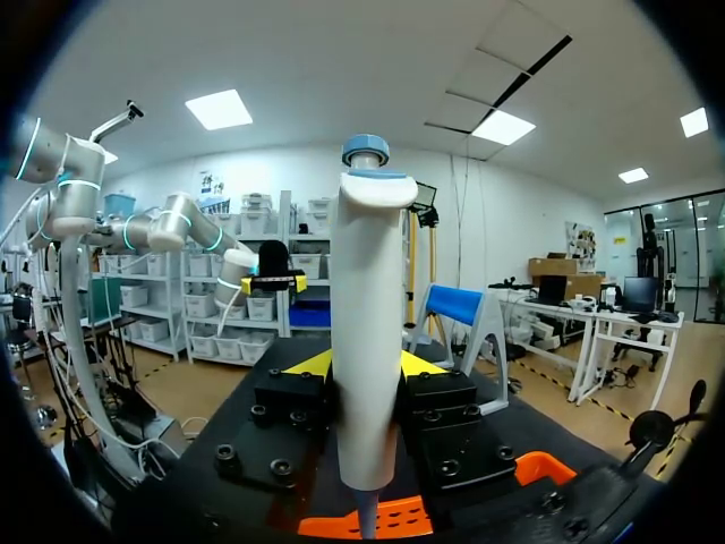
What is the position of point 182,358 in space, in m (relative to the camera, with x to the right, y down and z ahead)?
(-2.159, 1.093, 2.022)

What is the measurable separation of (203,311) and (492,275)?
351.1 cm

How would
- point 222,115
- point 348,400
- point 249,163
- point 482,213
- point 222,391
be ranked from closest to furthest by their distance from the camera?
point 348,400, point 222,391, point 222,115, point 249,163, point 482,213

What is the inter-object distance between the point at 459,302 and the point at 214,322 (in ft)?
7.966

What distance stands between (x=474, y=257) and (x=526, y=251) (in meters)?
1.008

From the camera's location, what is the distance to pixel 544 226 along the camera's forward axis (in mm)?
3092

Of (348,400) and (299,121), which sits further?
(299,121)

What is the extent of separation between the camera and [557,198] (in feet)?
10.393

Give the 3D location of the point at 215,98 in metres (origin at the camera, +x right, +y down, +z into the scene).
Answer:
(-1.397, -1.542, 1.460)

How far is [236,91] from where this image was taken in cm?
146.3

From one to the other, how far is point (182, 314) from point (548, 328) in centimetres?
433.9

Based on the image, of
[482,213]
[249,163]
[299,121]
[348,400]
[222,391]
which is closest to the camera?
[348,400]

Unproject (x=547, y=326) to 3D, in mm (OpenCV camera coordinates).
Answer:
(2346, 801, 2385)

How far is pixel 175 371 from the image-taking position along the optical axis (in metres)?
1.691

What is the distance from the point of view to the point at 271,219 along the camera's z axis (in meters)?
2.383

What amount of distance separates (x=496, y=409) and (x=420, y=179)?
9.334 feet

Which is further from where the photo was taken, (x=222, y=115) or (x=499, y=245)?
(x=499, y=245)

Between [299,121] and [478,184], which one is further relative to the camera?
[478,184]

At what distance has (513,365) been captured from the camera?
6.987 feet

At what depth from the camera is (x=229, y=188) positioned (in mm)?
2562

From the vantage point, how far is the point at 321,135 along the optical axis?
2.520 meters

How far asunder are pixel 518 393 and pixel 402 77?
9.306 feet

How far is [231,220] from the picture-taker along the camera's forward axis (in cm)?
212.4
